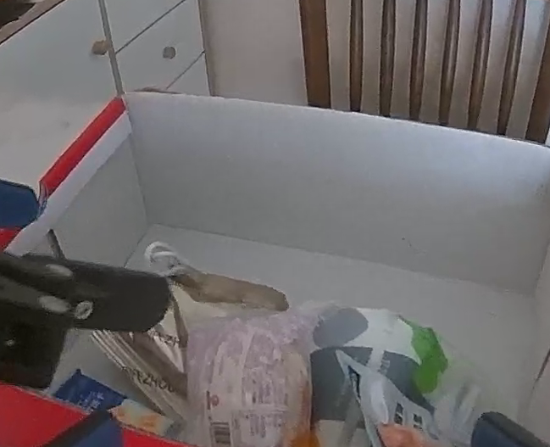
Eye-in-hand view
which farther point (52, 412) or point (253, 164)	Point (253, 164).
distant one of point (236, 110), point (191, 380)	Point (236, 110).
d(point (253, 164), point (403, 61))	736mm.
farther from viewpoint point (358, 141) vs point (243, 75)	Point (243, 75).
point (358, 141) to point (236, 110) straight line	73mm.
